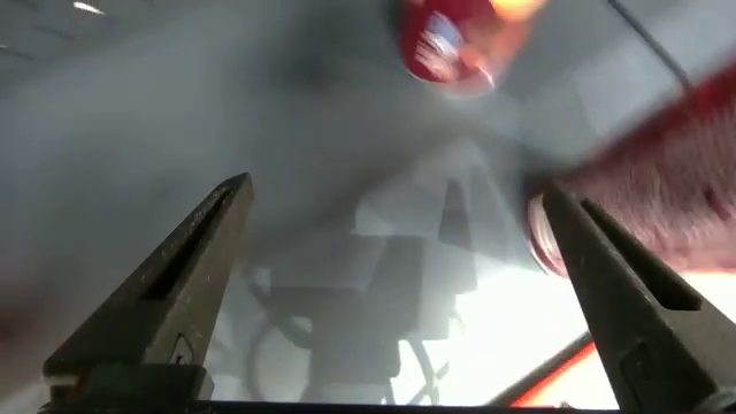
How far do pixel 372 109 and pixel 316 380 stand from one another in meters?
0.151

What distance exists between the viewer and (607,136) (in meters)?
0.215

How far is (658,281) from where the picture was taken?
0.088 m

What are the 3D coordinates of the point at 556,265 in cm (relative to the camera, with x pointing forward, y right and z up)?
(19.6, 9.8, -2.8)

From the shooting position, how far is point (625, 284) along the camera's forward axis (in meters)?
0.087

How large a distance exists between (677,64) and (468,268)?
0.586 feet

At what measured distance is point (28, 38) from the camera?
22.2 centimetres

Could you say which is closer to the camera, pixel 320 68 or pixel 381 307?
pixel 381 307

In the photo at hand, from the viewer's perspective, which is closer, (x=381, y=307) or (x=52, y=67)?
(x=381, y=307)

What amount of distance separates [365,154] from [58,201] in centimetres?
17.4

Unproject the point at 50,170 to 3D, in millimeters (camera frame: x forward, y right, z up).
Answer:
(214, -181, 24)

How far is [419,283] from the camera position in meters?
0.200

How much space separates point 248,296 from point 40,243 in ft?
0.390

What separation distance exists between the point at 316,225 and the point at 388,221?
0.039m

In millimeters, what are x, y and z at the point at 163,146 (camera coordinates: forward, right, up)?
(218, -118, 38)

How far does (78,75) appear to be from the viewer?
227mm

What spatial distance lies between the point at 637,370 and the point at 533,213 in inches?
5.20

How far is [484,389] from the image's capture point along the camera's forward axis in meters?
0.189

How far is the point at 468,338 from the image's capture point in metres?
0.194

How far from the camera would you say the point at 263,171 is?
0.214m
